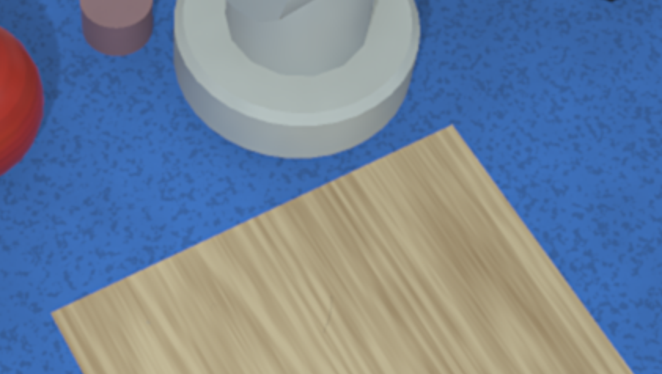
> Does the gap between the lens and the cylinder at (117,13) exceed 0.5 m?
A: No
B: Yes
B
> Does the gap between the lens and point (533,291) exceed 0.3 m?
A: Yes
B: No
A
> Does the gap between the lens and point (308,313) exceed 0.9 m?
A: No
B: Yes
A
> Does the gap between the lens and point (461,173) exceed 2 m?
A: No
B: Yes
A
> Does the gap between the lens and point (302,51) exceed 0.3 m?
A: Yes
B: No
A
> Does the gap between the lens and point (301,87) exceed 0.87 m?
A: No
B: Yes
A
